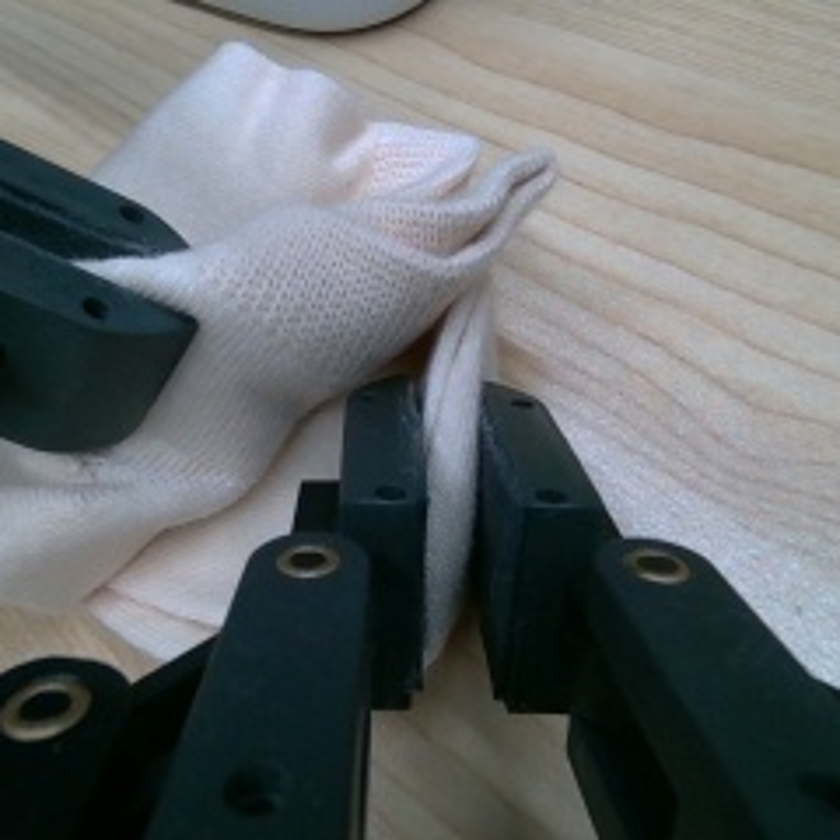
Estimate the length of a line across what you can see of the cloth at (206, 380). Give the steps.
True span ≈ 7.9 cm
Opposite edges: (118, 629), (315, 75)
Span in the image = √((315 − 118)² + (629 − 75)²) = 588 px
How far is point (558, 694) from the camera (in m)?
0.08
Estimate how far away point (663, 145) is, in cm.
14.5
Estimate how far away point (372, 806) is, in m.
0.09
